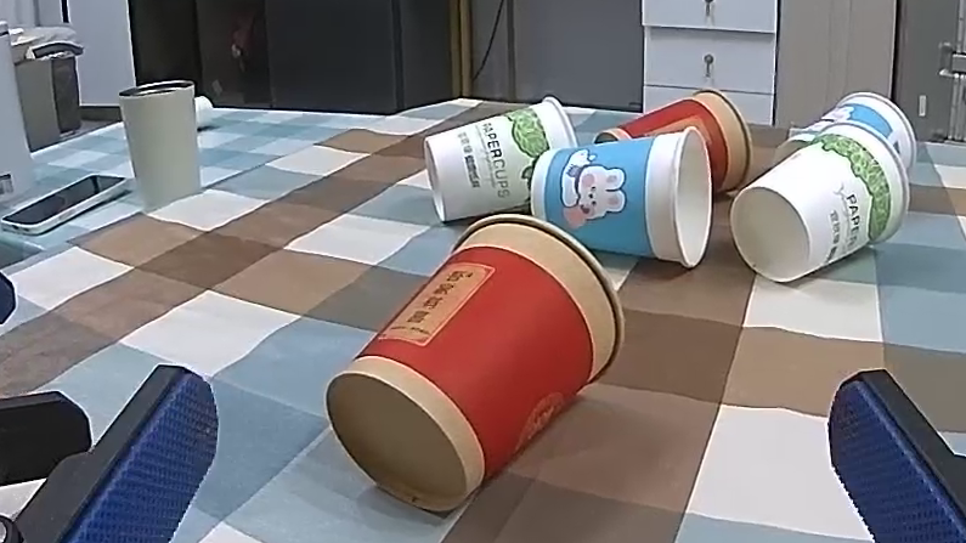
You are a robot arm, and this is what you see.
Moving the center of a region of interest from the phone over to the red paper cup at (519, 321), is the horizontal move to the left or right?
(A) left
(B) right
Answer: (B)
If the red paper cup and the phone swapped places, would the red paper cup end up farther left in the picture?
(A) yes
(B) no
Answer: (A)
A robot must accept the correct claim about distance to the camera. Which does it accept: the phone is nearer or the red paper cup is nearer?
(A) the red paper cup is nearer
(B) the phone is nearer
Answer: (A)
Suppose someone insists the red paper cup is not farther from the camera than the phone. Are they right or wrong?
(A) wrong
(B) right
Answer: (B)
